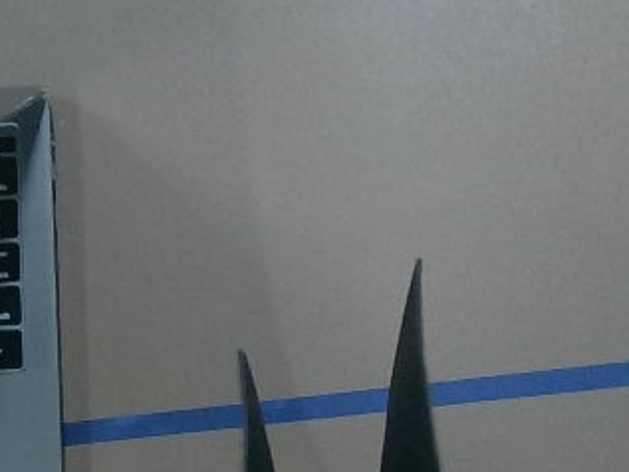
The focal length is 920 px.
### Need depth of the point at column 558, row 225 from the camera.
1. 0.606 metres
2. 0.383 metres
2

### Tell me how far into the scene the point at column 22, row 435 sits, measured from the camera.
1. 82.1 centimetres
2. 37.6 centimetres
2

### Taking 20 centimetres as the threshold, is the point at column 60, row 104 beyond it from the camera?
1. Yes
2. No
1

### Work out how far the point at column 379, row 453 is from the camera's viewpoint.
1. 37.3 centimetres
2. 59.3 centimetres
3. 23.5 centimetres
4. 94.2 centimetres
1

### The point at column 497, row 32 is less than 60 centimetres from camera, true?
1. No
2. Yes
2

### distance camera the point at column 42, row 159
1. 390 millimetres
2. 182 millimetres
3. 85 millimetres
1

